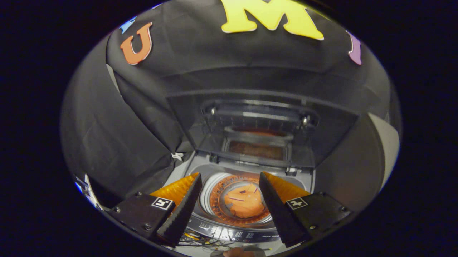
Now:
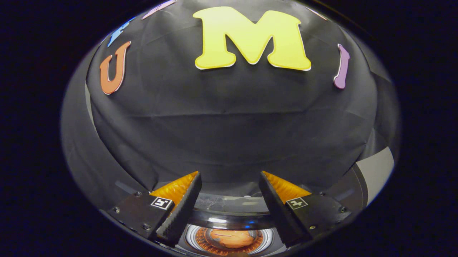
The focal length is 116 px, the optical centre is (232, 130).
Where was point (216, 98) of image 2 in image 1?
[242, 54]
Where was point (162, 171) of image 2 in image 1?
[186, 130]
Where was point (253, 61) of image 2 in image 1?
[271, 28]
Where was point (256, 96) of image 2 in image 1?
[278, 54]
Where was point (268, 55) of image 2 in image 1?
[284, 25]
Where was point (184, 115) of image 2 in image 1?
[213, 70]
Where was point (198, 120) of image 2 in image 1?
[226, 73]
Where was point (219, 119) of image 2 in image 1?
[246, 73]
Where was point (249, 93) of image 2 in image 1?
[271, 51]
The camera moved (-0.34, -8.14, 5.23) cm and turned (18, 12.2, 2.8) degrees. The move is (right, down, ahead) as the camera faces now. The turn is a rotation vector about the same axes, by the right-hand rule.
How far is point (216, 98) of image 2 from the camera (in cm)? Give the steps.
Same point in image 1: (242, 54)
Lens distortion: too large to triangulate
Estimated depth: about 36.6 cm
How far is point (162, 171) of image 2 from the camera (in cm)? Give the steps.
Same point in image 1: (186, 130)
Lens distortion: too large to triangulate
Estimated depth: about 71.9 cm
